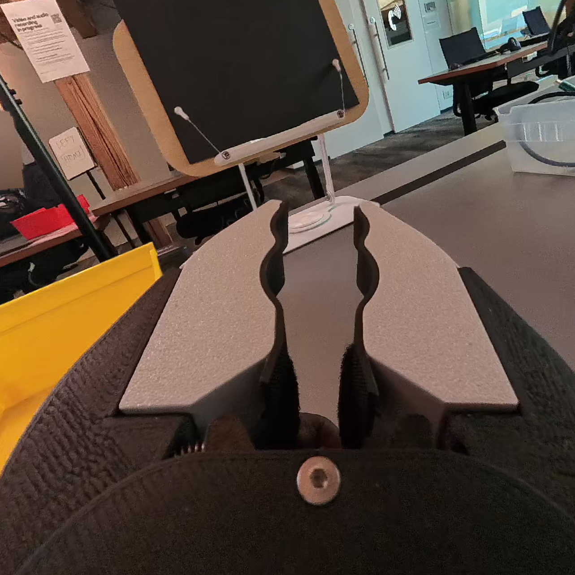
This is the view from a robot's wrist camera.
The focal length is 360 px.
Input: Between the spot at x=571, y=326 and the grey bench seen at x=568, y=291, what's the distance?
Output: 4.4 centimetres
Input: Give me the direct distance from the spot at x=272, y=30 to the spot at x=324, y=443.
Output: 55.1 centimetres
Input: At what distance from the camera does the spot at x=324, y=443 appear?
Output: 23.5 centimetres
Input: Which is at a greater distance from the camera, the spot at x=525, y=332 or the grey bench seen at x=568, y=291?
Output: the grey bench seen at x=568, y=291
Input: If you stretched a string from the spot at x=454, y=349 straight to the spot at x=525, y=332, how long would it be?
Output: 1.7 centimetres
